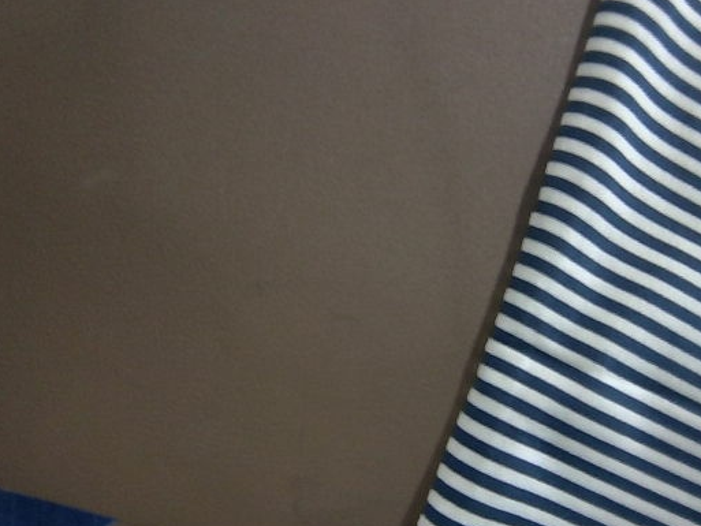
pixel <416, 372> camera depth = 15.9 cm.
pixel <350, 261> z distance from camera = 15.7 cm.
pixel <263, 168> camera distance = 15.4 cm.
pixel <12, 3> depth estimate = 14.7 cm.
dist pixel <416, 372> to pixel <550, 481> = 4.7 cm.
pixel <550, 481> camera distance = 16.6 cm.
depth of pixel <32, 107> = 14.9 cm.
